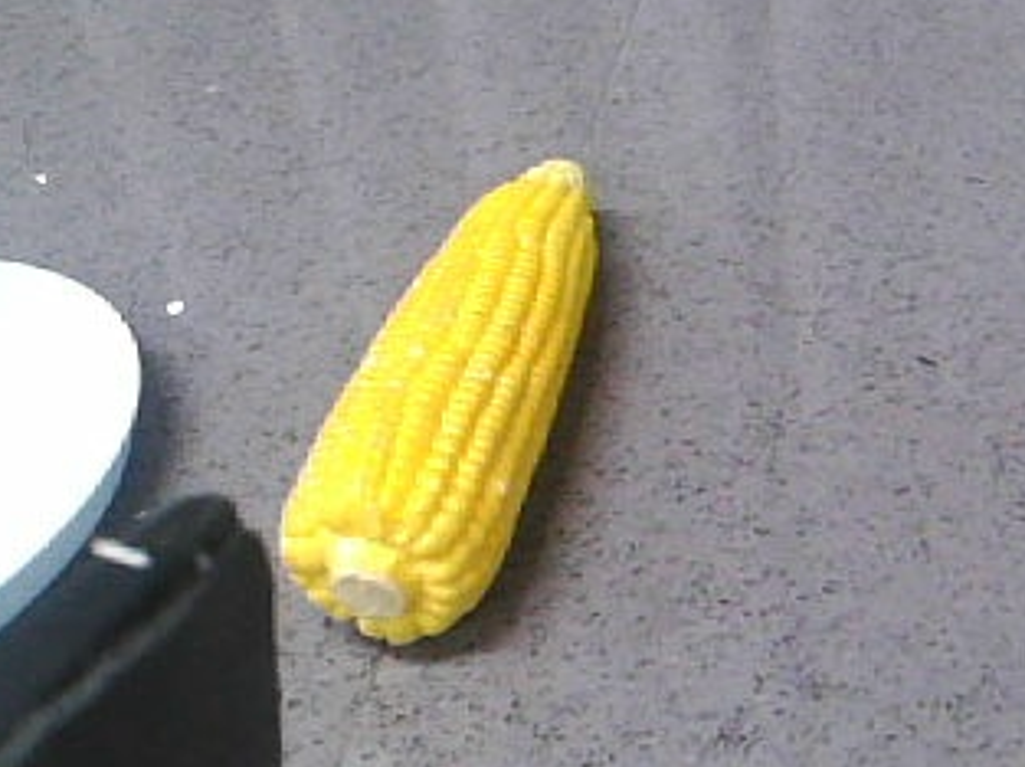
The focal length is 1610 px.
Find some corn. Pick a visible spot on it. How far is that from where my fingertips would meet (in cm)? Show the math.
Where the fingertips would meet: pixel (774, 601), depth ≈ 11.7 cm
Corn: pixel (404, 499), depth ≈ 35.9 cm
Forward = object depth - fingertip depth = 35.9 - 11.7 = 24.2 cm
Right of the fingertips ≈ -7.6 cm
Down from the fingertips ≈ 4.4 cm
Straight-line distance = sqrt(forward^2 + right^2 + down^2) = sqrt(24.2^2 + (-7.6)^2 + 4.4^2) = 25.7 cm
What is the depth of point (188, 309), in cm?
50.0
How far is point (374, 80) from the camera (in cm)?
62.3
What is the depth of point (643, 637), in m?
0.374
